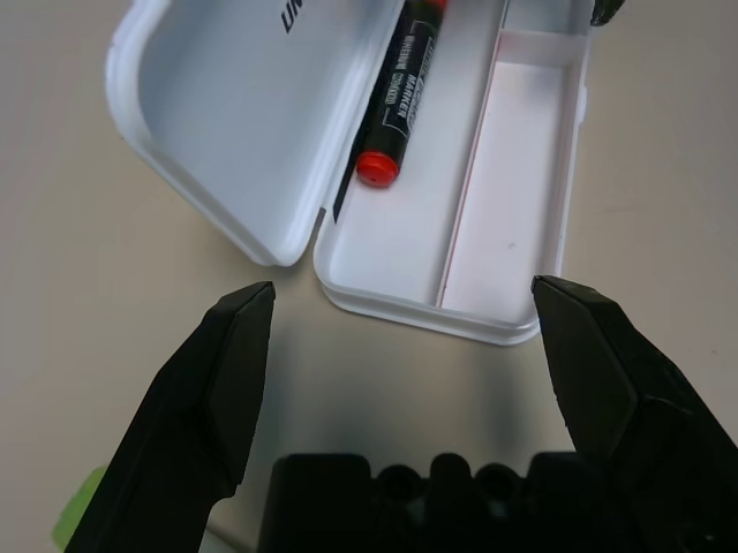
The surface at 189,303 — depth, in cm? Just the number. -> 17.2
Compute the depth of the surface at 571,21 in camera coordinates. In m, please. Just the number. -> 0.211
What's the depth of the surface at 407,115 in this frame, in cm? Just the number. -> 18.8
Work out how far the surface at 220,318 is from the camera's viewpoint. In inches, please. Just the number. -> 3.9
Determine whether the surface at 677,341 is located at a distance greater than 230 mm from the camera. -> no
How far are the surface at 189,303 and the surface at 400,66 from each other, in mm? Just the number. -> 131
